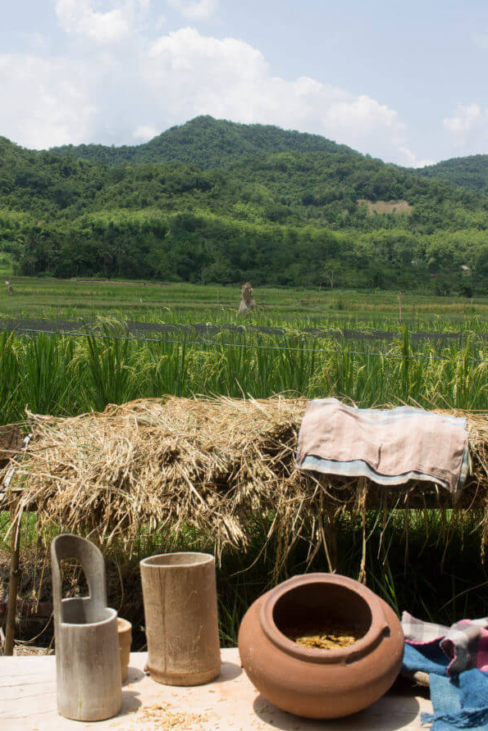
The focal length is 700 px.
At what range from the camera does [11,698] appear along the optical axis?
2.05 metres

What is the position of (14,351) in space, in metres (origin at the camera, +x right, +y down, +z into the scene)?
(-1.88, -0.12, 5.74)

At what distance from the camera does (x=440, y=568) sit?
3262 mm

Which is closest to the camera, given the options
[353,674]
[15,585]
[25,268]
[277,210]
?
[353,674]

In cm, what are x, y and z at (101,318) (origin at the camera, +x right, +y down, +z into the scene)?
(-159, -52, 784)

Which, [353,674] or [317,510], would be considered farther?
[317,510]

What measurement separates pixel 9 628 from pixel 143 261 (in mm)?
33424

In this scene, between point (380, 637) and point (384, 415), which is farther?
point (384, 415)

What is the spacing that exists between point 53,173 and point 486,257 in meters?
25.4

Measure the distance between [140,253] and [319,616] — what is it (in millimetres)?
34225

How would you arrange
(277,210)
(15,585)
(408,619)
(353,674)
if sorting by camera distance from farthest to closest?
(277,210) > (15,585) > (408,619) > (353,674)

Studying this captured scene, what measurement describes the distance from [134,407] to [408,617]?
1606 mm

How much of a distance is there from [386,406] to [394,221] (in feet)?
172

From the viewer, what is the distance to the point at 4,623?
3473 mm

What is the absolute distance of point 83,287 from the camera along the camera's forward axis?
29.6m

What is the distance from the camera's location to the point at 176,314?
13467 millimetres

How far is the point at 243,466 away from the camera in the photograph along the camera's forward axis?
268 centimetres

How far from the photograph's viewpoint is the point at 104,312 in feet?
49.1

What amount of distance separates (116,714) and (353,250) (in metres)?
41.8

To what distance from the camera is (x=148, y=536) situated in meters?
2.70

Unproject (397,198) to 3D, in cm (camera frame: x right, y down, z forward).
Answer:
(1359, -1478, 6321)

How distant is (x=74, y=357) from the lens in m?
6.09

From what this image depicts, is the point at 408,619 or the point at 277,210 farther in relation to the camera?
the point at 277,210
